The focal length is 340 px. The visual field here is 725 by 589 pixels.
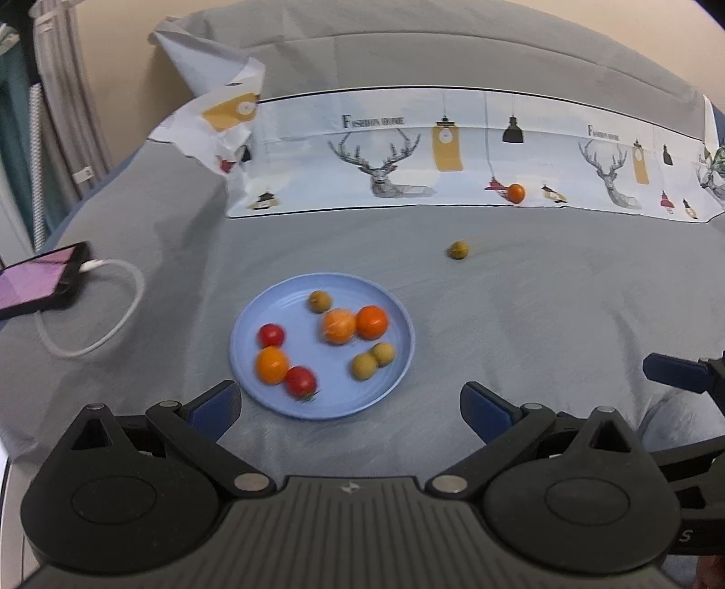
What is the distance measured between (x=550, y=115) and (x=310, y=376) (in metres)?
0.760

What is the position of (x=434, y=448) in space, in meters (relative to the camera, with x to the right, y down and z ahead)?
(0.075, 0.136, 0.288)

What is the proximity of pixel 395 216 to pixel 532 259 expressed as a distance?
0.787 ft

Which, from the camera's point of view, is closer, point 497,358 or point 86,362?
point 86,362

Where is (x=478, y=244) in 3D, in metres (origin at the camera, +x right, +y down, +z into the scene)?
(0.197, -0.092, 0.504)

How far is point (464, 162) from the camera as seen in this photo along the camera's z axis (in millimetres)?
661

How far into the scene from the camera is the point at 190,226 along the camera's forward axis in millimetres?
391

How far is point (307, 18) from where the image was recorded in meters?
0.481

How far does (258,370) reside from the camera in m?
0.324

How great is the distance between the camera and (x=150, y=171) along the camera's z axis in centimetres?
37.9

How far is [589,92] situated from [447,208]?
54.3cm

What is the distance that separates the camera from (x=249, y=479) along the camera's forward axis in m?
0.061

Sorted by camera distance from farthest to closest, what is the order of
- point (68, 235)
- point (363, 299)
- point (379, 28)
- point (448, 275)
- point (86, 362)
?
point (379, 28)
point (448, 275)
point (363, 299)
point (68, 235)
point (86, 362)

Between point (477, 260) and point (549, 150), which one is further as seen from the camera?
point (549, 150)

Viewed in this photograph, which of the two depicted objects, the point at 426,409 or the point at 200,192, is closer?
the point at 426,409

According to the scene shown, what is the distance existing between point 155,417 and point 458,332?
355 millimetres

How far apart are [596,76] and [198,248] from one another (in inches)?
37.77

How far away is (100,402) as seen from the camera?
0.203 meters

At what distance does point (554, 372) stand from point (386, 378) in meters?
0.200

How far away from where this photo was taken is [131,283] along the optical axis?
27.2cm

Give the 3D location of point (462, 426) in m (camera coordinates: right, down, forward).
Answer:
(0.106, 0.120, 0.303)

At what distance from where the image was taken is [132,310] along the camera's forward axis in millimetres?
211

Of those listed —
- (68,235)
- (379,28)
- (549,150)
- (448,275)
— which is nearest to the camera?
(68,235)
